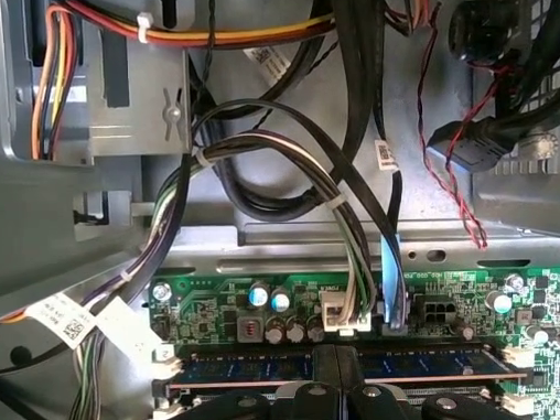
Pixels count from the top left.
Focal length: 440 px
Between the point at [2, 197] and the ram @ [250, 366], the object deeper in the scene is the ram @ [250, 366].
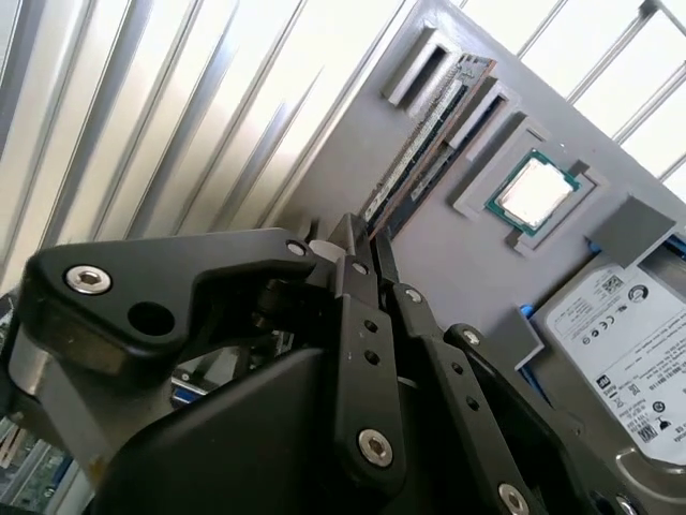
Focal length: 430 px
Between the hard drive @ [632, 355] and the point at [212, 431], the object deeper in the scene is the hard drive @ [632, 355].
